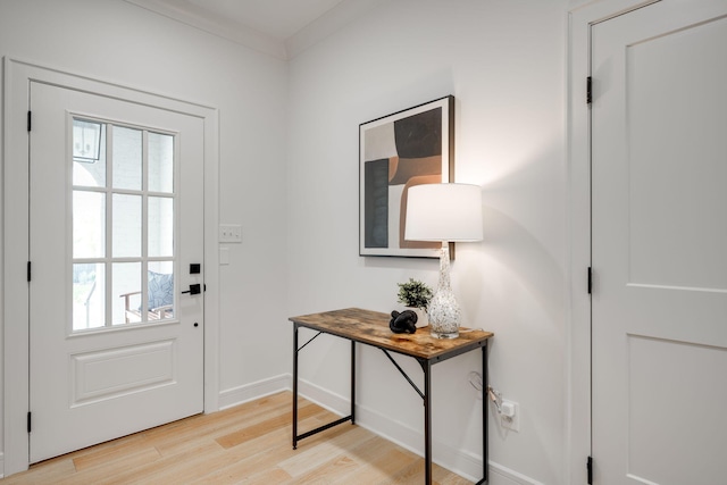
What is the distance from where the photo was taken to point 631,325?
1492mm

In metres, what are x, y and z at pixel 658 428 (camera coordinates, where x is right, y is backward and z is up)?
(1.06, -1.45, -0.67)

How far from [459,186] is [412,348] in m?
0.71

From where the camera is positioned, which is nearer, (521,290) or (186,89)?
(521,290)

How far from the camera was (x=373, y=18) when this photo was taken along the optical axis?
97.8 inches

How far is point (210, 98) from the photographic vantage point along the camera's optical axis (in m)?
2.75

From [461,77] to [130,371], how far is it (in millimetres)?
2528

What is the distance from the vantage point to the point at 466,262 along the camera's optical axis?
1.99 metres

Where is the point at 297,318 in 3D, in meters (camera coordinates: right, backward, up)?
(-0.37, -2.25, -0.43)

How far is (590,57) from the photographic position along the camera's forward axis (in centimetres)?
157

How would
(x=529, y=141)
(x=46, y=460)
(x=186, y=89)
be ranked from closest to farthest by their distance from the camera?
(x=529, y=141) → (x=46, y=460) → (x=186, y=89)

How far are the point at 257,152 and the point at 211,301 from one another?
1.13 metres

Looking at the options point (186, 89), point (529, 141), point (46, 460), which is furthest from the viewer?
point (186, 89)

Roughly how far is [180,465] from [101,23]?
2.50 m

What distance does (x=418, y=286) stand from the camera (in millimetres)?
1998

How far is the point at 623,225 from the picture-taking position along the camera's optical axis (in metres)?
1.50

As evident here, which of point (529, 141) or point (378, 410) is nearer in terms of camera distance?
point (529, 141)

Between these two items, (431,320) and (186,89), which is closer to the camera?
(431,320)

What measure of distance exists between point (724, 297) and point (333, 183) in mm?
2097

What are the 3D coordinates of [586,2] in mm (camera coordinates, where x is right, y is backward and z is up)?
(874, -1568, 939)

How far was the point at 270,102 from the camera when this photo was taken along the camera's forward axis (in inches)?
121

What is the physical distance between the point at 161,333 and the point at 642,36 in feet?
9.39

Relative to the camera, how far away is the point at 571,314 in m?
1.62
